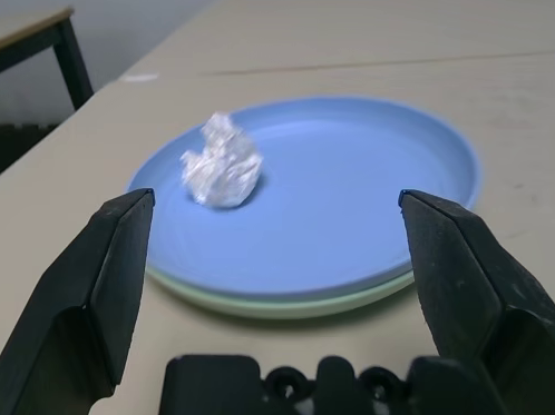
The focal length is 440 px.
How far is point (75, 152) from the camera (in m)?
0.394
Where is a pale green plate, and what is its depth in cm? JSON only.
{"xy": [280, 307], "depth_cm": 17.7}
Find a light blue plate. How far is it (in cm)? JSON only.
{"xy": [334, 195], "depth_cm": 26.2}
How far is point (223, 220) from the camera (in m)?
0.258
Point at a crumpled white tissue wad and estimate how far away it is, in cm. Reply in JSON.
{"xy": [221, 162], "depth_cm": 25.9}
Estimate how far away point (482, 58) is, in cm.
44.7
